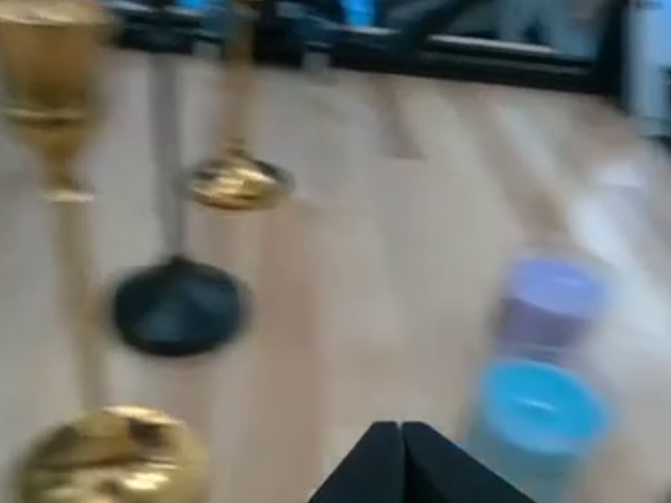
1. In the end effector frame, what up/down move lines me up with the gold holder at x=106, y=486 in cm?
down 7.0 centimeters
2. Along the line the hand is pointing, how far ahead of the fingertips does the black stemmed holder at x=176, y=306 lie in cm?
19.9 centimeters
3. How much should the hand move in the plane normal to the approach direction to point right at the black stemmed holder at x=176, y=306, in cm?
left 9.0 centimeters; down 3.3 centimeters
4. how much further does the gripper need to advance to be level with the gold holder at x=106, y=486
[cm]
10.1 centimeters
